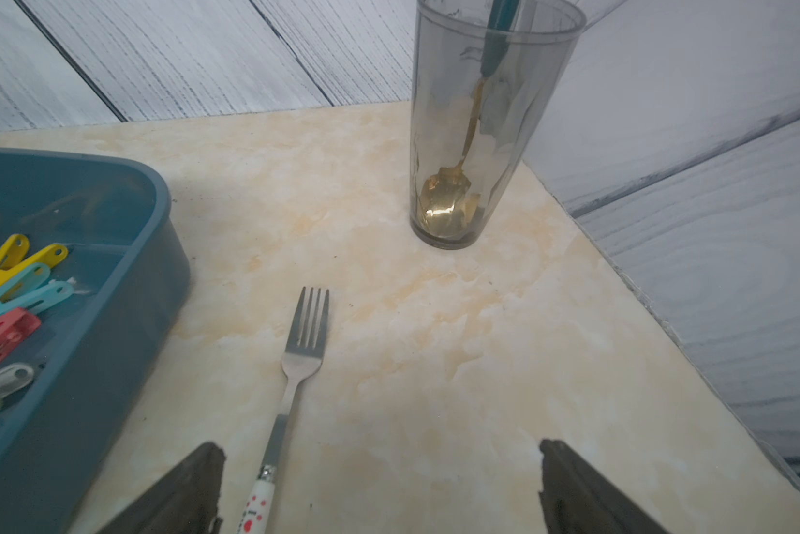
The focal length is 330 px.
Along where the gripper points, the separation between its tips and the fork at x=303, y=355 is 82 millimetres.
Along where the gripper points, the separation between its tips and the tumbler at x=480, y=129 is 121 millimetres.
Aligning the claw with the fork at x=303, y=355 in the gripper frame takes 49 millimetres to the left and 45 millimetres down.
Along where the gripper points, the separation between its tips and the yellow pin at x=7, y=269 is 117 millimetres.
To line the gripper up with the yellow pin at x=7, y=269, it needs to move 243 millimetres to the left.
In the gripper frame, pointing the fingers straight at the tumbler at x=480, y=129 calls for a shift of 49 millimetres to the right and 66 millimetres up.
